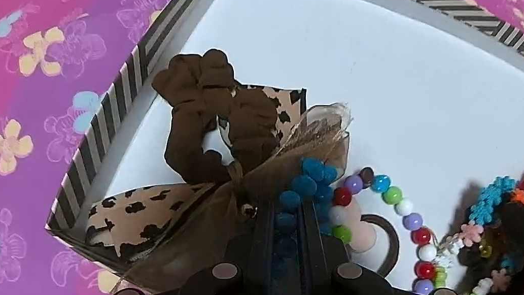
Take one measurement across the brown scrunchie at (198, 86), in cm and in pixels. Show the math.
Real span ≈ 4.8 cm
Edges: (171, 123), (274, 106)
Apparent span = √((274 - 171)² + (123 - 106)²) = 104 px
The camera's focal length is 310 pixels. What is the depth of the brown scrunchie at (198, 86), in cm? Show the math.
Depth = focal length × real span / apparent span = 310 × 4.8 / 104 = 14.3 cm
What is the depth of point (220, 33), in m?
0.191
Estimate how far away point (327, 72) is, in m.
0.185
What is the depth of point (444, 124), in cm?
17.9
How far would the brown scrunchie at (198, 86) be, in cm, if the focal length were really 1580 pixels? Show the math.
Depth = focal length × real span / apparent span = 1580 × 4.8 / 104 = 72.9 cm
